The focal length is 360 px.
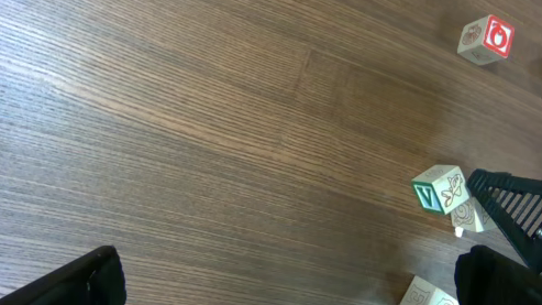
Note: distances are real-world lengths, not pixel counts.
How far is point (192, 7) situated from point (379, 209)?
8.53 inches

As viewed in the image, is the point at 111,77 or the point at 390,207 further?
the point at 390,207

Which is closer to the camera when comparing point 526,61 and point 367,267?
point 367,267

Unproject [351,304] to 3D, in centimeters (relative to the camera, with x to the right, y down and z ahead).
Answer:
(6.5, 12.3, 28.9)

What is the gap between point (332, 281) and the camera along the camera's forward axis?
0.29 m

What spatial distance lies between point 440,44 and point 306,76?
0.14 m

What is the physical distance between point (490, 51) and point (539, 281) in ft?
0.93

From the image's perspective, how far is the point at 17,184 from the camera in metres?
0.23

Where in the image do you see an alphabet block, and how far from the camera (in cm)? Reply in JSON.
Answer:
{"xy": [443, 191], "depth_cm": 27.6}

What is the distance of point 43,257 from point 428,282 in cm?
27.9

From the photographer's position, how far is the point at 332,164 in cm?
28.6

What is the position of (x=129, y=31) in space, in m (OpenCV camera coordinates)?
(-0.098, -0.084, 0.250)

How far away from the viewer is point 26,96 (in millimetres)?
236

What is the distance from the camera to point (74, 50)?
242mm

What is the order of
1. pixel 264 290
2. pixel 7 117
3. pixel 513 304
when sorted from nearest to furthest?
pixel 513 304 → pixel 7 117 → pixel 264 290

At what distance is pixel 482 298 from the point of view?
85 millimetres

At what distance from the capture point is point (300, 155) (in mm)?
279

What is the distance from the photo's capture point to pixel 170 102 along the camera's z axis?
0.842 ft
